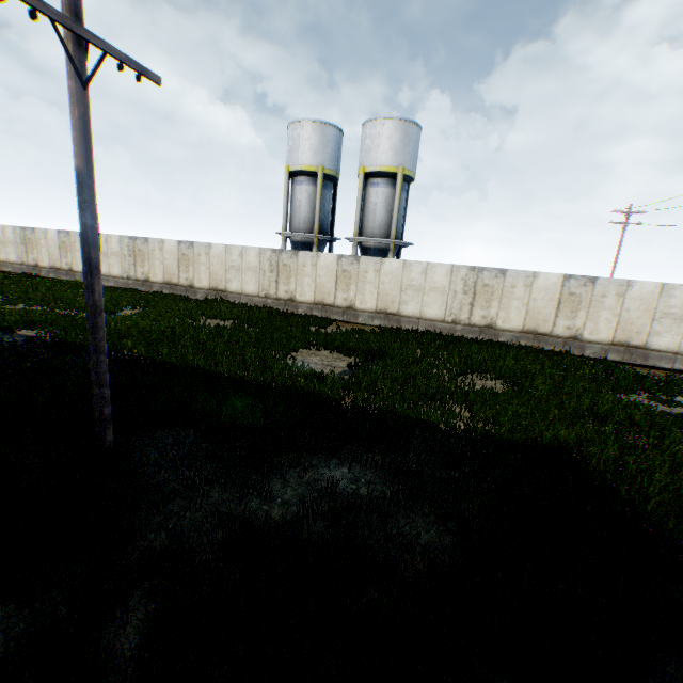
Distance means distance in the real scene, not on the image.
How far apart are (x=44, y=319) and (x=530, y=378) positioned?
18.0m

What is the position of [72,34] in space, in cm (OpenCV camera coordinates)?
(-319, -363, 404)

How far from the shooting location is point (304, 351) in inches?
510

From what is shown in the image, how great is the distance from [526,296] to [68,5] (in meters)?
17.3

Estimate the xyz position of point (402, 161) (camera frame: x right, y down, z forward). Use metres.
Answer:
(4.06, -11.90, 22.59)

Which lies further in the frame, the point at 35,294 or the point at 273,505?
the point at 35,294

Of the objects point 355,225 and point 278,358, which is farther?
point 355,225

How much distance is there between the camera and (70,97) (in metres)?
4.19

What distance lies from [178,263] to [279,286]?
746 cm

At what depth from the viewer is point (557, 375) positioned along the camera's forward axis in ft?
37.2

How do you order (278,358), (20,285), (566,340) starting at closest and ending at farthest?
(278,358) < (566,340) < (20,285)

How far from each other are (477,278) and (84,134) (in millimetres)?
15963

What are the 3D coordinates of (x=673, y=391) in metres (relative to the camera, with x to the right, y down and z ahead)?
(11.39, 1.70, 11.70)

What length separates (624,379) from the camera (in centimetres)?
1236

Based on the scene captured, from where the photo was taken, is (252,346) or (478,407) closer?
(478,407)

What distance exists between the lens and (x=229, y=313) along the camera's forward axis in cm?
1738

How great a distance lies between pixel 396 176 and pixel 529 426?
20353 mm

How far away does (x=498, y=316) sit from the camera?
55.2 feet

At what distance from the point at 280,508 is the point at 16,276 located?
102 ft

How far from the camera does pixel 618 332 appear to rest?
1538 cm

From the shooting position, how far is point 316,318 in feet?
61.4

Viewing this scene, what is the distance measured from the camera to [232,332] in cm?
1373

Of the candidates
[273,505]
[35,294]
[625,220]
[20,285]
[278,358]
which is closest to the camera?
[273,505]
